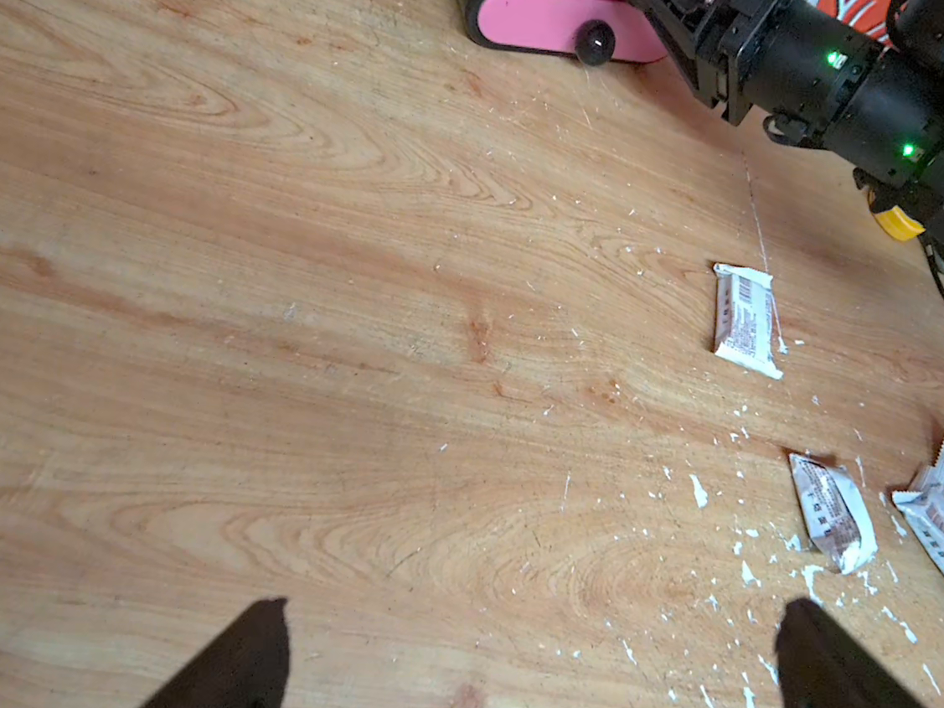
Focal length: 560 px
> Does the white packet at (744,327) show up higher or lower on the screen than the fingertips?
higher
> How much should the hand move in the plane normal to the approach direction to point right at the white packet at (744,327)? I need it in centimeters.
15.5 right / 10.3 down
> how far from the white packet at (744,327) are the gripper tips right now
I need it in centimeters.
34.1
